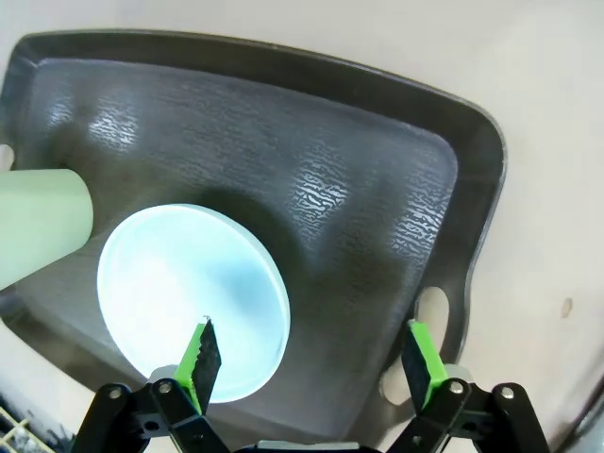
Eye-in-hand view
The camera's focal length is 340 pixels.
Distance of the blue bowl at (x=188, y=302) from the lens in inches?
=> around 6.9 in
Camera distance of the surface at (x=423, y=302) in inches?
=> around 7.8 in
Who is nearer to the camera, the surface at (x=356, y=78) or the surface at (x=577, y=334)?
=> the surface at (x=356, y=78)
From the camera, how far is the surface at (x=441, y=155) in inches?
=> around 7.1 in
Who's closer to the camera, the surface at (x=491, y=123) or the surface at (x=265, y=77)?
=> the surface at (x=491, y=123)
